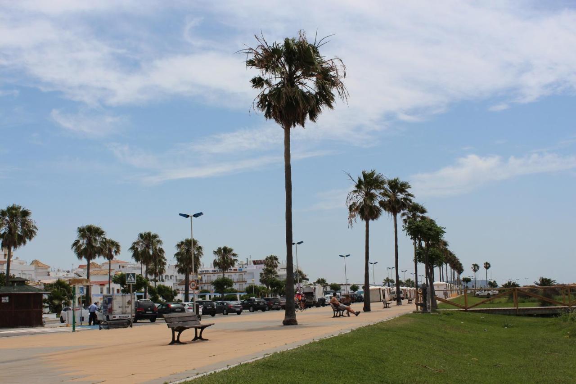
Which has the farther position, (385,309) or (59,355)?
(385,309)

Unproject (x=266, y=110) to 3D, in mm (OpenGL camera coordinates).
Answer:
(-1014, 3865, -27594)

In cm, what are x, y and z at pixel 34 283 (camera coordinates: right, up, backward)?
(-2976, -1078, -6825)

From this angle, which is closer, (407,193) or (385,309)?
(385,309)

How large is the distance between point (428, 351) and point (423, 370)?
139 inches

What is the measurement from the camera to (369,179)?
141 feet

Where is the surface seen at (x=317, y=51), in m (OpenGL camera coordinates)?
(1.34, 6.44, -26.75)

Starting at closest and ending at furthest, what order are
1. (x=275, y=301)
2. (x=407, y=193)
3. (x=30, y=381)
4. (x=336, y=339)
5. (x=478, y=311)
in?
(x=30, y=381) → (x=336, y=339) → (x=478, y=311) → (x=407, y=193) → (x=275, y=301)

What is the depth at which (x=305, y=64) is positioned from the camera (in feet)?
87.0

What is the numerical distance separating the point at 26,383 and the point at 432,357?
9.46 metres

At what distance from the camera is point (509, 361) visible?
627 inches

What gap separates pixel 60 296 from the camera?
68.7 meters

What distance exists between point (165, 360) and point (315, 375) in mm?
4570

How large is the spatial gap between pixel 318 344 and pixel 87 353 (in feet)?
24.5

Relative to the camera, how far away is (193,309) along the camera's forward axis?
51.7 m

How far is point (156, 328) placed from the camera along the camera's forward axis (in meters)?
31.8

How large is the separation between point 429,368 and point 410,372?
1415 millimetres

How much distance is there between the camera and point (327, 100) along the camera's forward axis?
27.5 m

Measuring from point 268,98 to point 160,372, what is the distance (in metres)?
18.0

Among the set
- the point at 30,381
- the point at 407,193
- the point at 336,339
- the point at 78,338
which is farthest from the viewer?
the point at 407,193

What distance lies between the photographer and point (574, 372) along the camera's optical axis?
1364 centimetres

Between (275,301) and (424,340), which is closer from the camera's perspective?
(424,340)

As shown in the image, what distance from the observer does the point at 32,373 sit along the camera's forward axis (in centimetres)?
1210
